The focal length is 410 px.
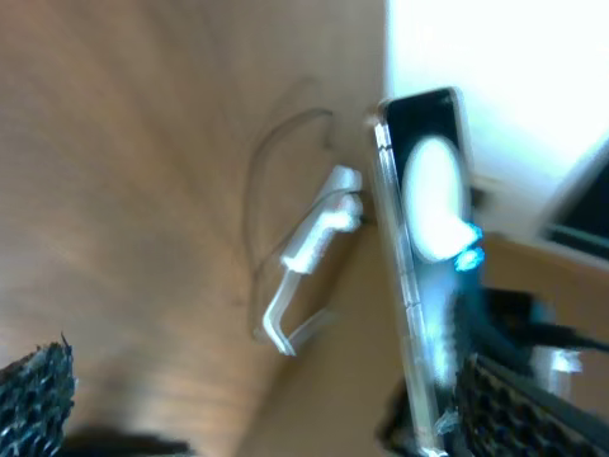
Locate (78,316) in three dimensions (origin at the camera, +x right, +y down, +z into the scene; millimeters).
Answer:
(-190, 74, 329)

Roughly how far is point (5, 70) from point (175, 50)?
0.428ft

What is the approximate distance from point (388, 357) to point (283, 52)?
0.735m

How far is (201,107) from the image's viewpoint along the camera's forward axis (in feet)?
1.195

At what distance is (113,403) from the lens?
0.422 m

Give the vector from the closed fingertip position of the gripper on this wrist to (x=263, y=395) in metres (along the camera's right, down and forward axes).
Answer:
(-0.084, 0.334, 0.807)

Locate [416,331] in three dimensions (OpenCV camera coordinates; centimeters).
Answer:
(5.1, 4.7, 19.2)

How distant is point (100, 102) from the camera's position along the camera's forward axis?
27.2 cm

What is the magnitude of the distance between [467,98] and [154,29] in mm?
631

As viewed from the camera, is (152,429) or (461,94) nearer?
(152,429)

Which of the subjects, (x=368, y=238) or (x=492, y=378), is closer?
(x=492, y=378)

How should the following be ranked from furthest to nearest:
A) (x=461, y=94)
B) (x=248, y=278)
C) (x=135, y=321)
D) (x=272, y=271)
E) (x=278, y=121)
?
(x=461, y=94) > (x=272, y=271) > (x=248, y=278) > (x=278, y=121) > (x=135, y=321)

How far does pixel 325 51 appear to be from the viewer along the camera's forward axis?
1.759ft

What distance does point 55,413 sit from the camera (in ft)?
0.275

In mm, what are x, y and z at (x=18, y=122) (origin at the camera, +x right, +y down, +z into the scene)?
(-168, -62, 228)

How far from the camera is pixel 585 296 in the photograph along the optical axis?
3.168ft

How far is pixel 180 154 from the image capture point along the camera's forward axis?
0.364 m

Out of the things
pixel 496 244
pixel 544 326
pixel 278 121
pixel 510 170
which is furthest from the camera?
pixel 496 244

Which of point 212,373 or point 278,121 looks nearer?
point 278,121

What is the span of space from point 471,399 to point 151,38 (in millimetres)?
301

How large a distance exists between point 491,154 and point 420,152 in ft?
2.515

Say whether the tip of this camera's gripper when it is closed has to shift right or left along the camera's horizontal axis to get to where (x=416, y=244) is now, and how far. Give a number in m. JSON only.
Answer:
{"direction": "right", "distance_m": 0.056}

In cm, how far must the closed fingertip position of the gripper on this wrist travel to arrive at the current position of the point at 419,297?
11.3

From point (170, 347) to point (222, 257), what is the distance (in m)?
0.124

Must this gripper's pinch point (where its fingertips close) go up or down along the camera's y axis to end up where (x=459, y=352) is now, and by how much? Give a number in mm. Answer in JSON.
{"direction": "down", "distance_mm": 27}

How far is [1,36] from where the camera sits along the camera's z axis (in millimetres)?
204

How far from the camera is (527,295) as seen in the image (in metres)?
0.285
